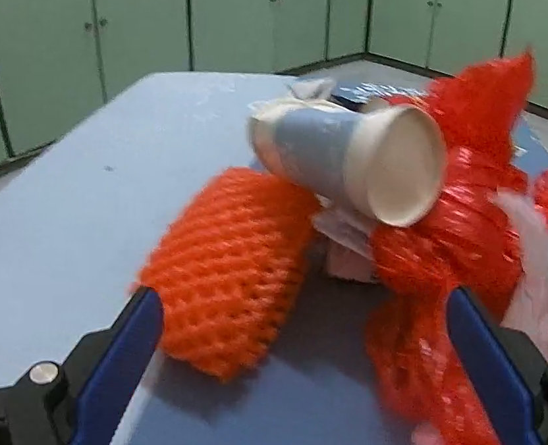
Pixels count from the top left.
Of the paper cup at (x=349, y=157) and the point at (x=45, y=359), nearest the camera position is the paper cup at (x=349, y=157).
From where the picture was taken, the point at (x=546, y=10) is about 61.1 inches away.
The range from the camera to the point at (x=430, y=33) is 84.5 inches.
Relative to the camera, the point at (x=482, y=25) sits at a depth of 73.8 inches.
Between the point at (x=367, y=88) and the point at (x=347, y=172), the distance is 16.2 inches.
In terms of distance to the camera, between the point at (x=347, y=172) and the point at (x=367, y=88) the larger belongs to the point at (x=367, y=88).
